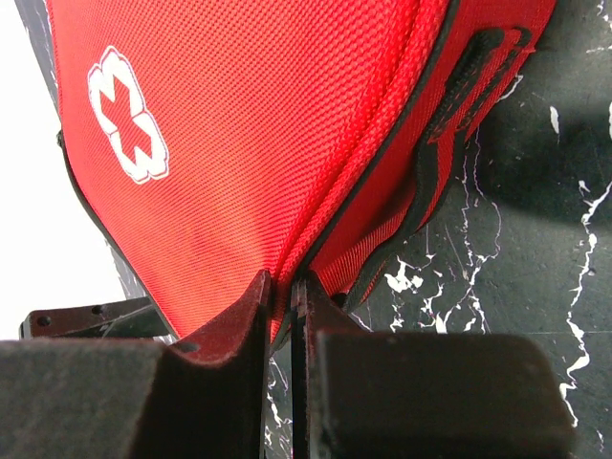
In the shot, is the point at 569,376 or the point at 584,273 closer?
the point at 584,273

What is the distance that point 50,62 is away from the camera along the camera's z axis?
0.50 meters

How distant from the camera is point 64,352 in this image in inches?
1.29

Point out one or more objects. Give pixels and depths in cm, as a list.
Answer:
- black-edged carry strap (459, 105): 11.2 cm

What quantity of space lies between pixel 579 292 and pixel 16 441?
191mm

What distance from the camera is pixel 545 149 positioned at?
14.8 centimetres

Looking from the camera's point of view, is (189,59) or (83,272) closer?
(189,59)

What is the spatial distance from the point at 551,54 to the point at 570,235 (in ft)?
0.23

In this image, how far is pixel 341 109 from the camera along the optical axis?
9.9 centimetres

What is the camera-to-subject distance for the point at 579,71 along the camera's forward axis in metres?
0.13

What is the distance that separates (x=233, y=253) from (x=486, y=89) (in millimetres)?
111

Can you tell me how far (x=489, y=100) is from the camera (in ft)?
0.47

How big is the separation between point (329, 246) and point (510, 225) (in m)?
0.10

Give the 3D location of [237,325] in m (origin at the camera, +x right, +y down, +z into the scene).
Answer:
(-0.016, 0.021, 0.087)

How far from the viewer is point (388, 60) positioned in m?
0.09

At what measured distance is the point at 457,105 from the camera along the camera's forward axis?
11.2 centimetres

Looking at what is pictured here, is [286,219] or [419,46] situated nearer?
[419,46]

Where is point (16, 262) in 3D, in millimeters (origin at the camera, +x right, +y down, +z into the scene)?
(-459, 47, 589)
